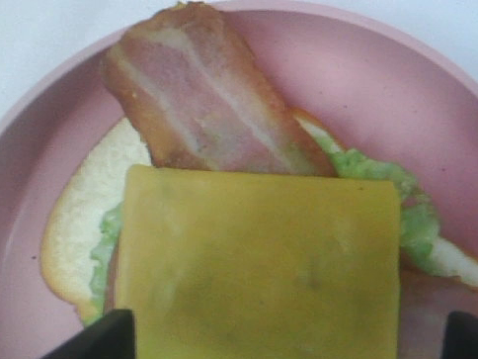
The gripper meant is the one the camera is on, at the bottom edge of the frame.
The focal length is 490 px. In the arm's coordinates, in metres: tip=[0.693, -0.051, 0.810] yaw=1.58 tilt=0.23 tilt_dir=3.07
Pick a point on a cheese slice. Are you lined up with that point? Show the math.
Cheese slice: pixel (258, 279)
Spot straight below the gripper: (287, 312)
Error right in the image ≈ -0.009 m
Error up in the image ≈ 0.009 m
Image right, in the arm's axes = (cos(yaw), sin(yaw)) = (cos(1.58), sin(1.58)) = (-0.009, 1.000)
Image up, in the arm's axes = (-sin(yaw), cos(yaw)) = (-1.000, -0.009)
Move = error right × image right + error up × image up = -0.009 × (-0.009, 1.000) + 0.009 × (-1.000, -0.009) = (-0.009, -0.009) m
New position = tip + move = (0.693, -0.051) + (-0.009, -0.009) = (0.684, -0.060) m
Length of the move = √((-0.009)² + (-0.009)²) = 0.013 m
Lined up (within 0.02 m)? 0.013 < 0.02, so yes
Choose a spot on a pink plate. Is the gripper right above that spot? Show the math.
Pink plate: pixel (387, 94)
Spot straight below the gripper: (287, 312)
Error right in the image ≈ 0.036 m
Error up in the image ≈ 0.068 m
Image right, in the arm's axes = (cos(yaw), sin(yaw)) = (cos(1.58), sin(1.58)) = (-0.009, 1.000)
Image up, in the arm's axes = (-sin(yaw), cos(yaw)) = (-1.000, -0.009)
Move = error right × image right + error up × image up = 0.036 × (-0.009, 1.000) + 0.068 × (-1.000, -0.009) = (-0.068, 0.035) m
New position = tip + move = (0.693, -0.051) + (-0.068, 0.035) = (0.625, -0.016) m
Length of the move = √((-0.068)² + 0.035²) = 0.076 m
Lined up (within 0.02 m)? 0.076 ≥ 0.02, so no
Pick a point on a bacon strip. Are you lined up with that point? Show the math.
Bacon strip: pixel (184, 76)
Spot straight below the gripper: (287, 312)
Error right in the image ≈ -0.031 m
Error up in the image ≈ 0.069 m
Image right, in the arm's axes = (cos(yaw), sin(yaw)) = (cos(1.58), sin(1.58)) = (-0.009, 1.000)
Image up, in the arm's axes = (-sin(yaw), cos(yaw)) = (-1.000, -0.009)
Move = error right × image right + error up × image up = -0.031 × (-0.009, 1.000) + 0.069 × (-1.000, -0.009) = (-0.069, -0.032) m
New position = tip + move = (0.693, -0.051) + (-0.069, -0.032) = (0.624, -0.083) m
Length of the move = √((-0.069)² + (-0.032)²) = 0.076 m
Lined up (within 0.02 m)? 0.076 ≥ 0.02, so no
